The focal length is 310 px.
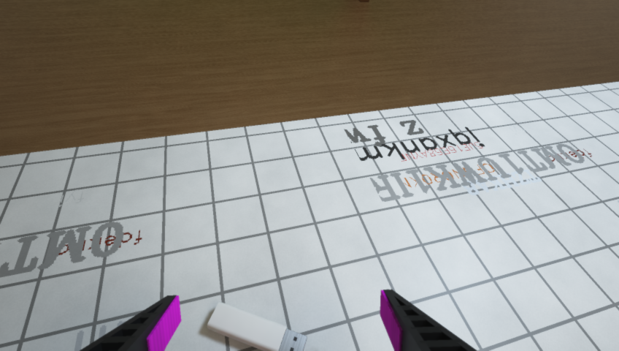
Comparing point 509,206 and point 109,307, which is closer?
point 109,307

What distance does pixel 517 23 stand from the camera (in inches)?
90.12

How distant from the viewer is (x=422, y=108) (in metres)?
0.318

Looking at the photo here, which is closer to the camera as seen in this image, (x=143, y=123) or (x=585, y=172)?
(x=585, y=172)

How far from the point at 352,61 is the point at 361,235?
1.682m

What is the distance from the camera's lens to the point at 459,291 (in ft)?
0.630

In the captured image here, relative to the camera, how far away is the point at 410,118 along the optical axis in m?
0.305

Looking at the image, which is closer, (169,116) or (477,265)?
(477,265)

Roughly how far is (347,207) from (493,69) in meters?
1.985

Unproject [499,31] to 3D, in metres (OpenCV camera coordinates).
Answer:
(1.332, -1.005, 2.166)

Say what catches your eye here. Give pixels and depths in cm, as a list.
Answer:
- USB stick [254,330]: 16.2 cm

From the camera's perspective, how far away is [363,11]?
2233 mm

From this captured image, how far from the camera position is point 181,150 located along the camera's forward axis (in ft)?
0.835

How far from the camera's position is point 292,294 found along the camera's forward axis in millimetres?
183

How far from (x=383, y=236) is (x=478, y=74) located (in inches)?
74.13

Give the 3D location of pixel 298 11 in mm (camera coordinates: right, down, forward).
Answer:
(-79, -1139, 2149)

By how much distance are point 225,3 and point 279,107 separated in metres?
1.233

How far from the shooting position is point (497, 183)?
25.5 cm
